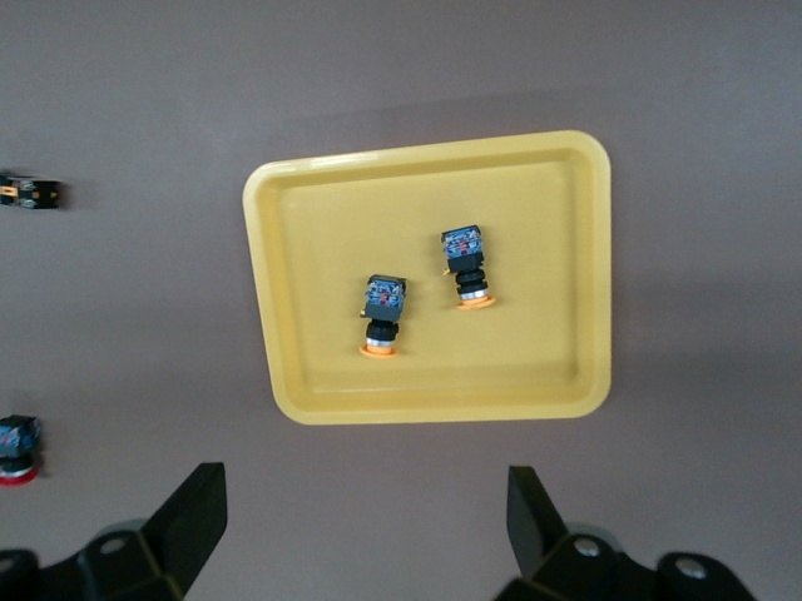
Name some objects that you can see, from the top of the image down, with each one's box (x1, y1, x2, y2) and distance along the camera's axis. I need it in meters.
1. yellow plastic tray: [243, 131, 610, 424], 0.485 m
2. small blue black toy: [441, 225, 496, 309], 0.441 m
3. small blue black toy: [360, 274, 406, 358], 0.467 m

